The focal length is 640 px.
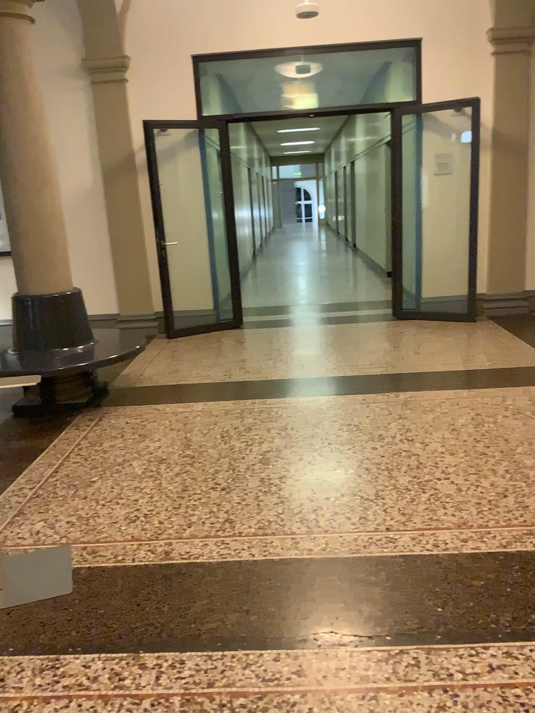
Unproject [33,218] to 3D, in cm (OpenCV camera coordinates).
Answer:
(-170, -100, 467)

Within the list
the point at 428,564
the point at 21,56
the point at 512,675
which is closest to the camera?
the point at 512,675

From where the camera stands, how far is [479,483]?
3.19 metres

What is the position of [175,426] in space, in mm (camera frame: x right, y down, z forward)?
(-616, 467, 4273)

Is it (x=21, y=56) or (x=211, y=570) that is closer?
(x=211, y=570)

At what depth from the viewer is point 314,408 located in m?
4.46

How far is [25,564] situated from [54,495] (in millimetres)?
695

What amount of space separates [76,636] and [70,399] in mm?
2796

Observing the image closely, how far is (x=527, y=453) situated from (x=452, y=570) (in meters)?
1.25

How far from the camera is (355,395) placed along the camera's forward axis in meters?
4.62

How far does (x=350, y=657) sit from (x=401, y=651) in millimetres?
167

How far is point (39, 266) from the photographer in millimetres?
4752

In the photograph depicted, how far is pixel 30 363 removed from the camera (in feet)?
15.4

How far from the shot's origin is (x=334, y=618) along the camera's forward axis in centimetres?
224

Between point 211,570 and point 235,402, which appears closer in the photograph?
point 211,570

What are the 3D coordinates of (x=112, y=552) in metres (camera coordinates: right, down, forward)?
(-0.68, 0.85, 2.78)

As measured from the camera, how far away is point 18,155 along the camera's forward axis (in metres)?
4.54

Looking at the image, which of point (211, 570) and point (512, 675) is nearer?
point (512, 675)

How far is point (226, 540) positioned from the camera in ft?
9.27

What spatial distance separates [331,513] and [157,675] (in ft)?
3.94

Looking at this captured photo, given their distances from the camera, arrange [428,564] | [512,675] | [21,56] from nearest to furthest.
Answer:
[512,675], [428,564], [21,56]

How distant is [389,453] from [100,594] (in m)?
1.81

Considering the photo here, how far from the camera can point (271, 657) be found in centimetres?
208
